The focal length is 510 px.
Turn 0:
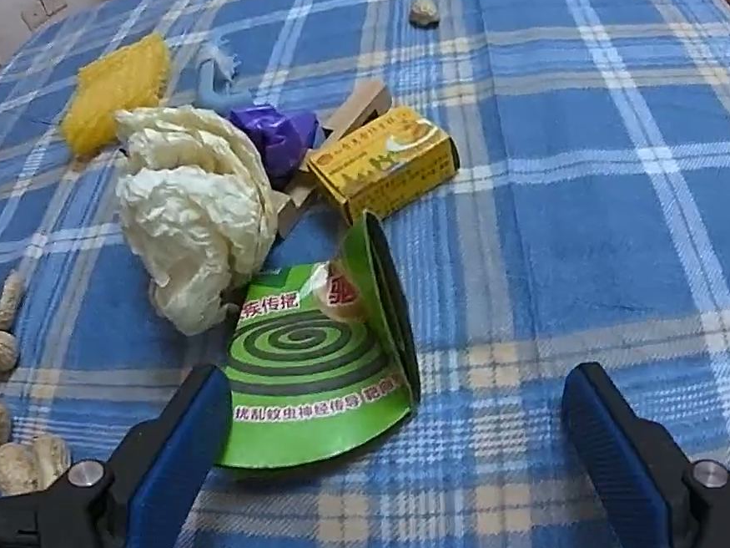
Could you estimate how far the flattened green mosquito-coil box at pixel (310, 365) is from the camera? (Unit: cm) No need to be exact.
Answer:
Looking through the camera, the flattened green mosquito-coil box at pixel (310, 365) is about 13 centimeters away.
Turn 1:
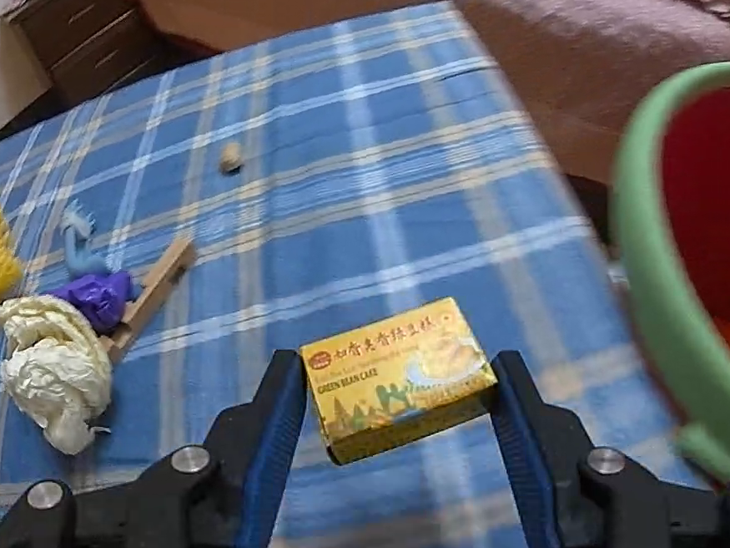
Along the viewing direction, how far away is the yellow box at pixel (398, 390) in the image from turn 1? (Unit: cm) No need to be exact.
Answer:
The picture puts the yellow box at pixel (398, 390) in the image from turn 1 at a depth of 11 centimeters.
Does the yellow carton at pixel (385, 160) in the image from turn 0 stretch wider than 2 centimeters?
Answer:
yes
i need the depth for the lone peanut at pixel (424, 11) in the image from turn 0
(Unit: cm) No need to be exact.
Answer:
The lone peanut at pixel (424, 11) in the image from turn 0 lies at roughly 23 centimeters from the camera.
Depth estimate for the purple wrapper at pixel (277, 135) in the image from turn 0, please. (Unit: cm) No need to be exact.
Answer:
The camera is separated from the purple wrapper at pixel (277, 135) in the image from turn 0 by 16 centimeters.
